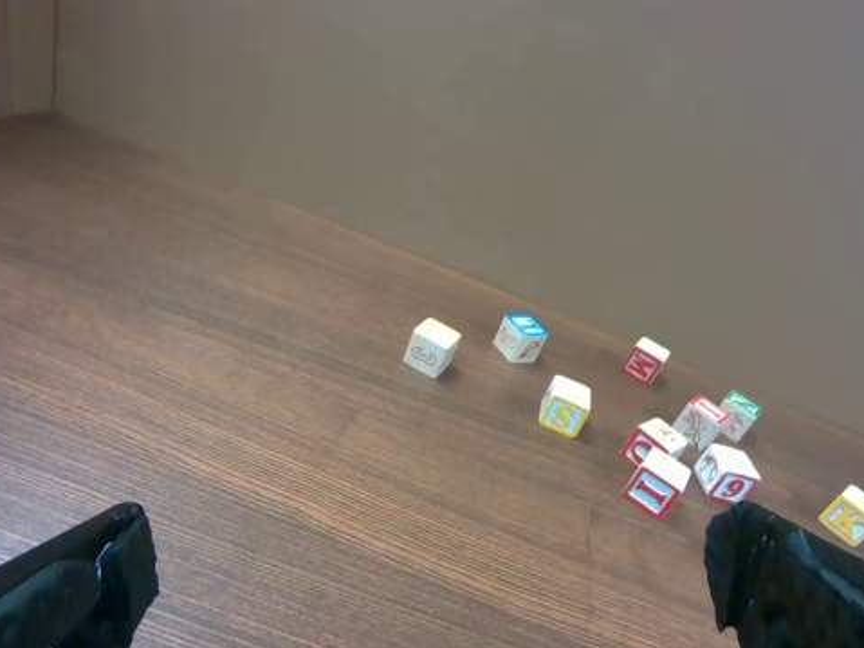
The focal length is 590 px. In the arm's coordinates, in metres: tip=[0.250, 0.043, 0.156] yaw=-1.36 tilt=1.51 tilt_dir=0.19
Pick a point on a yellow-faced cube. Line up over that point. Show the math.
Yellow-faced cube: at (567, 405)
Going straight down, the gripper lands: below the picture
Error right in the picture ~ 0.148 m
Error up in the picture ~ 0.281 m
Picture right, in the arm's axes = (cos(yaw), sin(yaw)) = (cos(-1.36), sin(-1.36)) = (0.209, -0.978)
Picture up, in the arm's axes = (-sin(yaw), cos(yaw)) = (0.978, 0.209)
Move = error right * picture right + error up * picture up = 0.148 * (0.209, -0.978) + 0.281 * (0.978, 0.209) = (0.306, -0.086) m
Target = tip + move = (0.250, 0.043) + (0.306, -0.086) = (0.556, -0.043) m
Distance to move = sqrt(0.306**2 + (-0.086)**2) = 0.318 m
Lined up already (within 0.02 m)? 0.318 >= 0.02, so no
